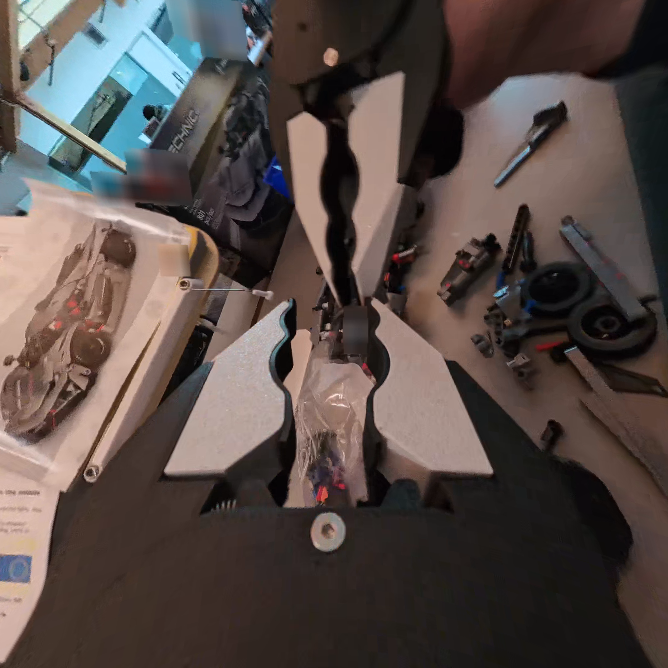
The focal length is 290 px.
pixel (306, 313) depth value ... 44 cm
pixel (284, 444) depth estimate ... 7 cm
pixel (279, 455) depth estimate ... 7 cm
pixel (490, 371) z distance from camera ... 24 cm
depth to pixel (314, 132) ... 14 cm
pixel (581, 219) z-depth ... 24 cm
